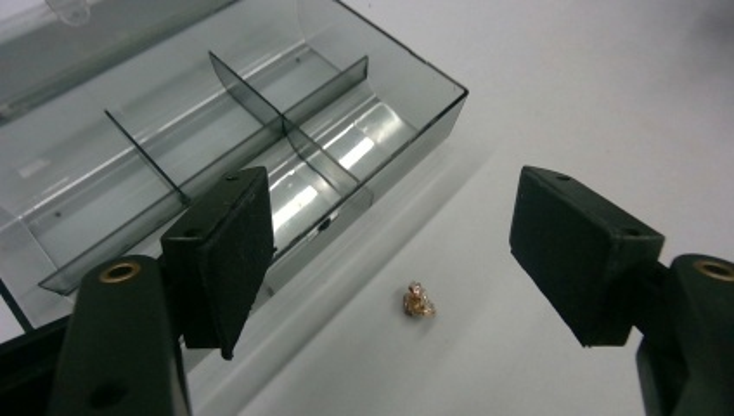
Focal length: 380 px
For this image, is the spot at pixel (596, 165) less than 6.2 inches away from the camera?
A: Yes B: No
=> B
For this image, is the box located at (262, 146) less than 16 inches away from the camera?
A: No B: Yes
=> B
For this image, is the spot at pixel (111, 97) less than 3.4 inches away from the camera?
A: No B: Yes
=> A
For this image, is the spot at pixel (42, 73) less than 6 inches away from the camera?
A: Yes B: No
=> B
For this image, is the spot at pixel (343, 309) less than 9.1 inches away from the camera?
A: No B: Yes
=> B
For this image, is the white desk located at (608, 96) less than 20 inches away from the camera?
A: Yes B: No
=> A
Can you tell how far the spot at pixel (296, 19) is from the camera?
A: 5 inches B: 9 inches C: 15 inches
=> B
